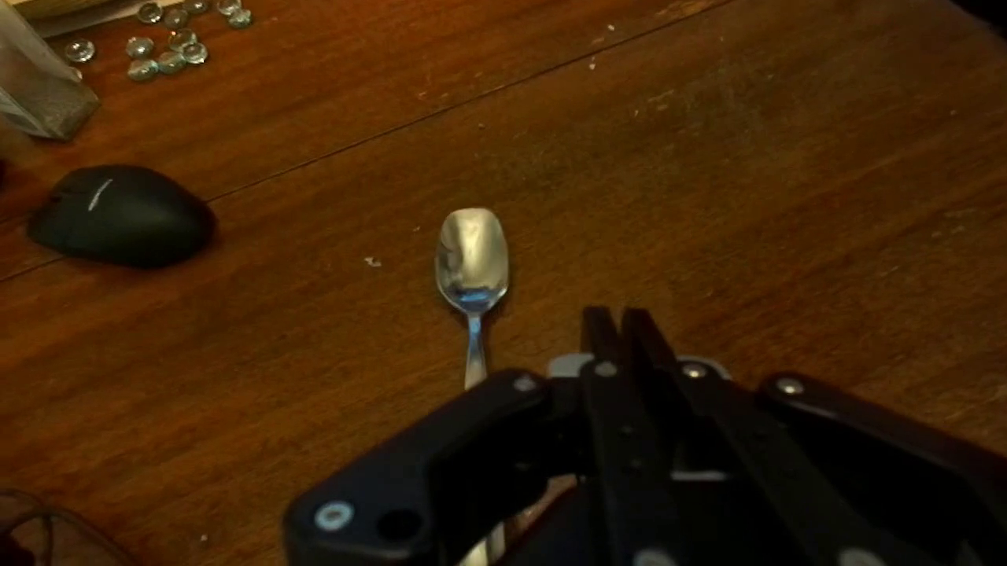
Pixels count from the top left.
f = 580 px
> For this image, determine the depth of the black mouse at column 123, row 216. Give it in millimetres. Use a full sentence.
From where the picture was taken, the black mouse at column 123, row 216 is about 321mm away.
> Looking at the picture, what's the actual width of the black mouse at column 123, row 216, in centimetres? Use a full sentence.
Edge to edge, the black mouse at column 123, row 216 spans 5.9cm.
